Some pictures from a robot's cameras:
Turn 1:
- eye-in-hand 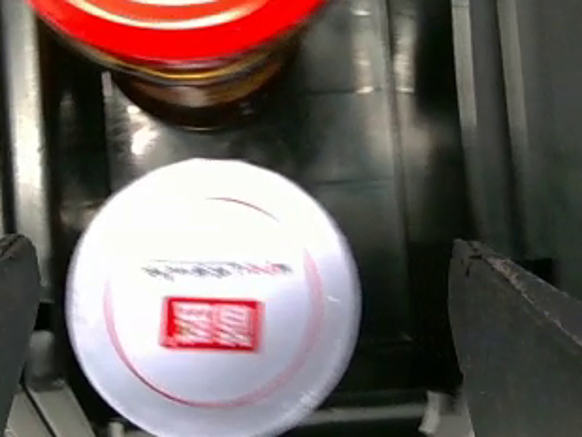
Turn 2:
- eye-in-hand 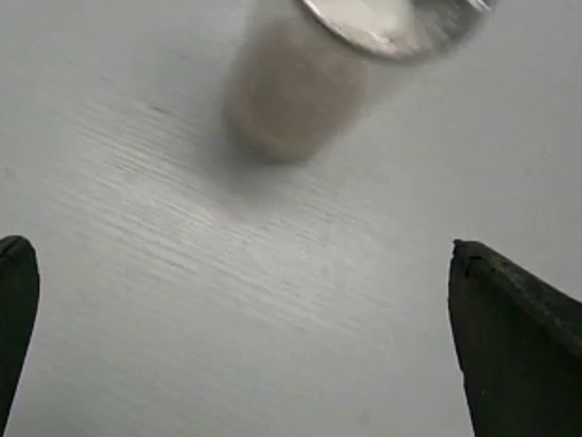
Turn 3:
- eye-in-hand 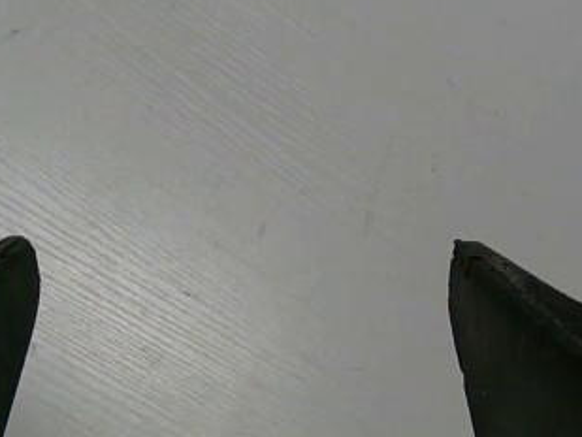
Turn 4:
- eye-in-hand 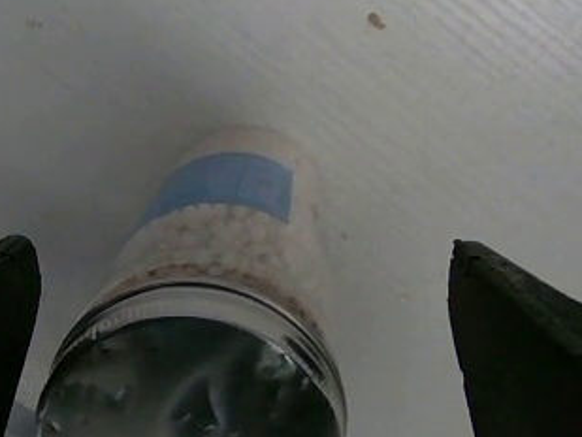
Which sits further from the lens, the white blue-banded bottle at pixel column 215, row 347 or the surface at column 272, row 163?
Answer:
Ranking the surface at column 272, row 163 and the white blue-banded bottle at pixel column 215, row 347 by depth, the farther comes out as the surface at column 272, row 163.
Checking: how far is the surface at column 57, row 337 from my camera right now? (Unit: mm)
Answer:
The distance between the camera and the surface at column 57, row 337 comes out to 290 mm.
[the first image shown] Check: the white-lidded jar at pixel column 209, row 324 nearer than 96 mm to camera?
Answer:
No
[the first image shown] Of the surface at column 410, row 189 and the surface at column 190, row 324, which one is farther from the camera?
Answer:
From the camera's viewpoint, the farther of the surface at column 190, row 324 and the surface at column 410, row 189 is the surface at column 410, row 189.
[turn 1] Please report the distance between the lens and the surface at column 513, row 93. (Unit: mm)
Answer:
From the lens, the surface at column 513, row 93 is about 180 mm away.
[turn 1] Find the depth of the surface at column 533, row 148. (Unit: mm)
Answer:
The image puts the surface at column 533, row 148 at a depth of 180 mm.
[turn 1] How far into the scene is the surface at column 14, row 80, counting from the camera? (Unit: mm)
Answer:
The range from the camera to the surface at column 14, row 80 is 173 mm.
